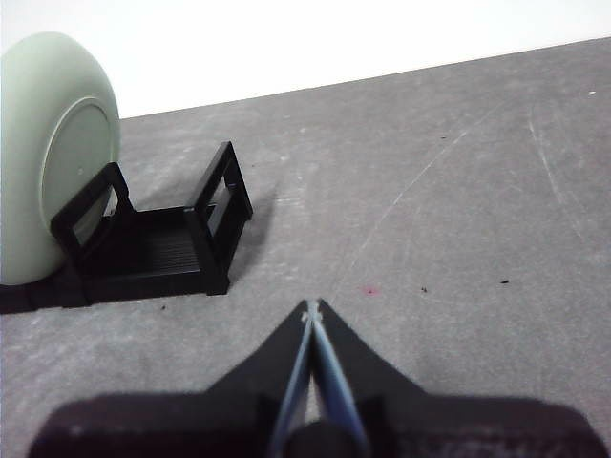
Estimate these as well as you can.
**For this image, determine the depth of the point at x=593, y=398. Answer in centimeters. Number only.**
21.7

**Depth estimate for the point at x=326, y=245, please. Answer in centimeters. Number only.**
36.6

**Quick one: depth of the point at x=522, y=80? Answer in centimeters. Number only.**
59.9

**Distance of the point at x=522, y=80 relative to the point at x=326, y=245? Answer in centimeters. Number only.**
42.5

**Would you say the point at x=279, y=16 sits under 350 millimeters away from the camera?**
No.

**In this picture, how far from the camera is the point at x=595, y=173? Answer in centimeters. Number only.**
38.1

